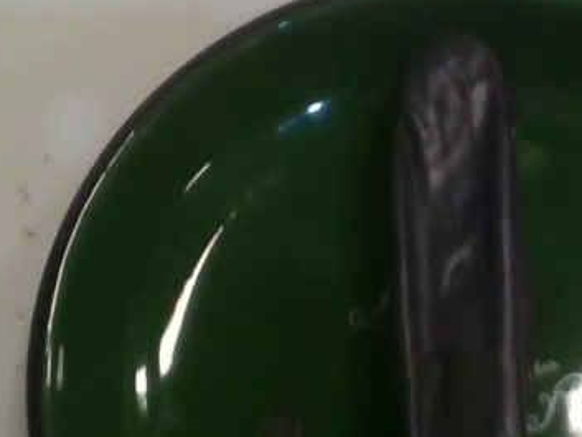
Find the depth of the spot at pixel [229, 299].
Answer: approx. 11.6 inches
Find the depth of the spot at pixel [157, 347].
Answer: approx. 11.3 inches
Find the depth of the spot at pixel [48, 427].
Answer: approx. 10.1 inches
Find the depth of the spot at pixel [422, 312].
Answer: approx. 10.2 inches
